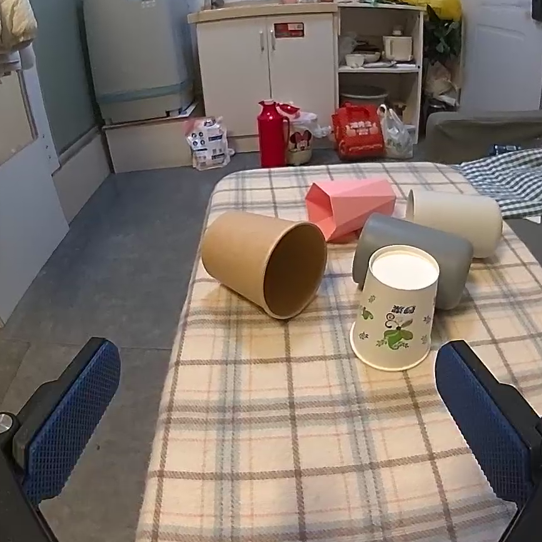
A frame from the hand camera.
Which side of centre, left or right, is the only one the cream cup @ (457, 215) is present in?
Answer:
right
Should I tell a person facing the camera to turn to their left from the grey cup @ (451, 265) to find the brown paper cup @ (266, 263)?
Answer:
no
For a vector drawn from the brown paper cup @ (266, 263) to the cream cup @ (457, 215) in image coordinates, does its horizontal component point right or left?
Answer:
right
